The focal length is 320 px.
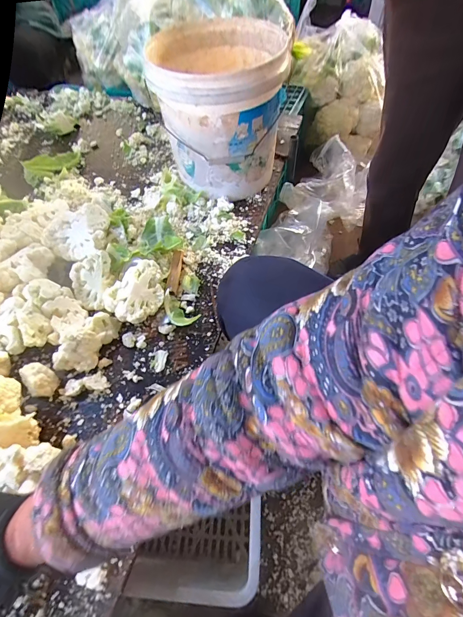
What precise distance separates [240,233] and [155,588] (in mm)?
599

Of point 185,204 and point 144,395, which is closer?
point 144,395

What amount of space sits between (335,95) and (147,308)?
1.252 metres

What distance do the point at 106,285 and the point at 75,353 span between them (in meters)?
0.142

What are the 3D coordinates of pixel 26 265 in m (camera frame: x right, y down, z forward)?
(-0.381, -0.079, 0.598)

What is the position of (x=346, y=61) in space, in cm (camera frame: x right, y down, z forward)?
(45.1, -97.3, 127.0)

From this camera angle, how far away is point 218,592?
17.30 inches

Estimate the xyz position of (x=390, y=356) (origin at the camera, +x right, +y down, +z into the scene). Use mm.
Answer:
(81, 25, 165)

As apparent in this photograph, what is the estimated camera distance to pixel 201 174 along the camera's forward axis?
67.8cm

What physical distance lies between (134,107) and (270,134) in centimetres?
54.7

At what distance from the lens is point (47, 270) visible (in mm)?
620

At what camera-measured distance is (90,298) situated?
57.8 centimetres

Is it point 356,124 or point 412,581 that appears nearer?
point 412,581

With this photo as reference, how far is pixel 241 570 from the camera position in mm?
447

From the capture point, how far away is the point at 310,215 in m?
0.932

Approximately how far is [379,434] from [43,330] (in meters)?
0.524

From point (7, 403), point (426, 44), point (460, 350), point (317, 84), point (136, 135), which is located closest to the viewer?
point (460, 350)

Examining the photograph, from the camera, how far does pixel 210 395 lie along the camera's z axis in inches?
9.19

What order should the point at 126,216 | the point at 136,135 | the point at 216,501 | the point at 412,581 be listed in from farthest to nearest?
the point at 136,135
the point at 126,216
the point at 216,501
the point at 412,581

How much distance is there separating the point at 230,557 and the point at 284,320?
1.346 ft

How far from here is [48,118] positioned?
0.943 m

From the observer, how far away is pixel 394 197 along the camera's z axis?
0.832 meters

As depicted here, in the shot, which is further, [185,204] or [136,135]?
[136,135]
